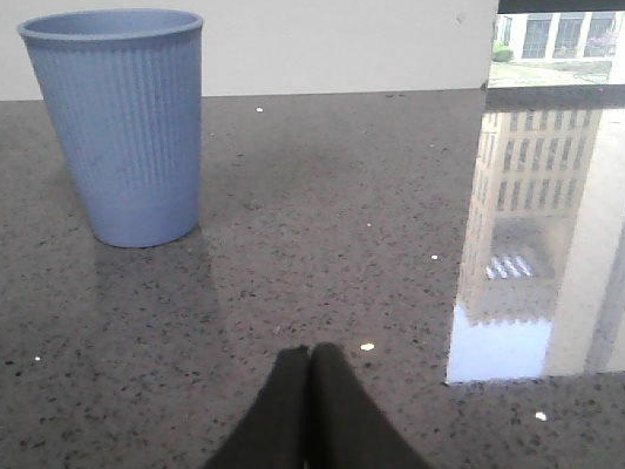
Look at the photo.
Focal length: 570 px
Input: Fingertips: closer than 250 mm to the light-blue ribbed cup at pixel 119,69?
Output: yes
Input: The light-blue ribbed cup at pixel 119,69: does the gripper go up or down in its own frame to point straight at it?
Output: up
